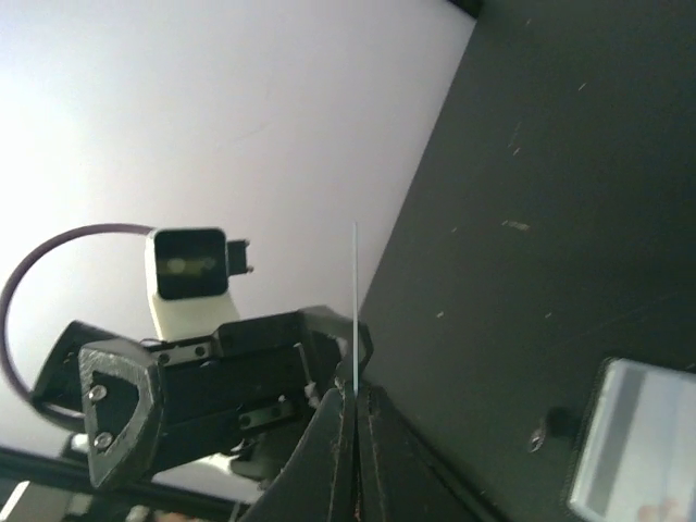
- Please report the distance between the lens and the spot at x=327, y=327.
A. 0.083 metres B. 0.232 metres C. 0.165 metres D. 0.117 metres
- B. 0.232 metres
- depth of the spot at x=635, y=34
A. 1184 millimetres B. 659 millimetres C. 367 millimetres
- C. 367 millimetres
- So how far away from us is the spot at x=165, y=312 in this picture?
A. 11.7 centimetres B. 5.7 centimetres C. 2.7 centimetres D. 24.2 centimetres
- D. 24.2 centimetres
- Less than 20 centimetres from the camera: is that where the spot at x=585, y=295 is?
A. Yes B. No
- B. No
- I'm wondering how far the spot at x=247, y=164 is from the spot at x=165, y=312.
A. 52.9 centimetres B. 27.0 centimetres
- A. 52.9 centimetres
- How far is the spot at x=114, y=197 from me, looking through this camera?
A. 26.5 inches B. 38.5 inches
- A. 26.5 inches
